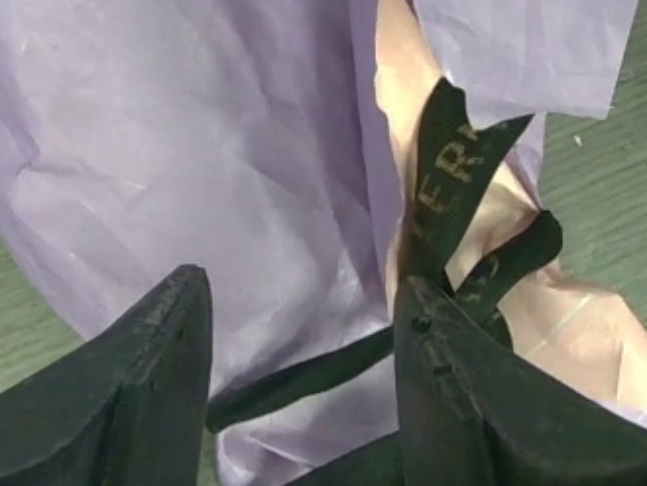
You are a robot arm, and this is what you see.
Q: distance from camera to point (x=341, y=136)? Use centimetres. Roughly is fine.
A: 18 centimetres.
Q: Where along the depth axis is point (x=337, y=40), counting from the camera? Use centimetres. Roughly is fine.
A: 17 centimetres.
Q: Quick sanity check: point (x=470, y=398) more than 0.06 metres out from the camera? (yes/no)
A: Yes.
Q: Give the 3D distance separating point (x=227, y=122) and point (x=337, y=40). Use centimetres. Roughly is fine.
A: 3 centimetres.
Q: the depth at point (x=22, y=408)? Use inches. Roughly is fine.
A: 3 inches.
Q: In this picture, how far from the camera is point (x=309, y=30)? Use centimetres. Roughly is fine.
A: 17 centimetres.
